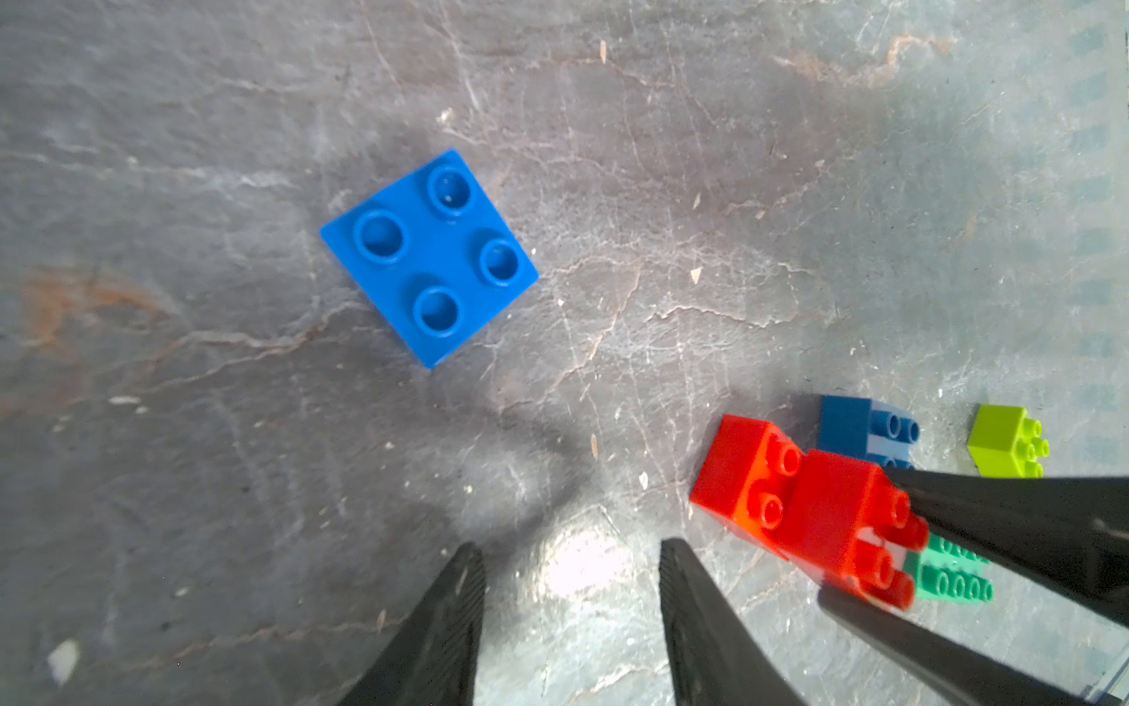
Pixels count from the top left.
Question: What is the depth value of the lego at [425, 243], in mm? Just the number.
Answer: 79

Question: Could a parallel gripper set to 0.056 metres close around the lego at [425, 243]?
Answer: Yes.

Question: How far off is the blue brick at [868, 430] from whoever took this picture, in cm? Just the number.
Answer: 15.3

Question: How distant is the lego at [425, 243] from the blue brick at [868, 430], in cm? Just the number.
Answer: 17.1

